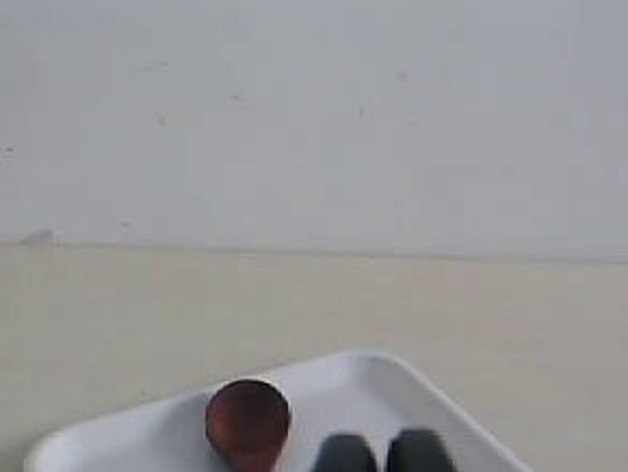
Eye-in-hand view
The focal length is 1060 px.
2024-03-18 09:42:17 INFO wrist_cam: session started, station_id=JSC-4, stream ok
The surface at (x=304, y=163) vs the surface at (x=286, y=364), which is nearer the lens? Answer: surface at (x=286, y=364)
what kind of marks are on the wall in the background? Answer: the pale wall has a few small dark specks and scuffs scattered across it.
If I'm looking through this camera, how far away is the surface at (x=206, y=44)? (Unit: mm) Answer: 644
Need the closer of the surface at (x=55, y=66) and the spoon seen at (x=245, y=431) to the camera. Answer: spoon seen at (x=245, y=431)
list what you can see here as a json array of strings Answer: ["dark reddish-brown spoon", "white tray", "pale table surface", "light grey wall", "dark gripper fingertips"]
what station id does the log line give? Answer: JSC-4
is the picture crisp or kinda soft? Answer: kinda soft and blurry
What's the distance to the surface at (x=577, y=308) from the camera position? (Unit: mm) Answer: 640
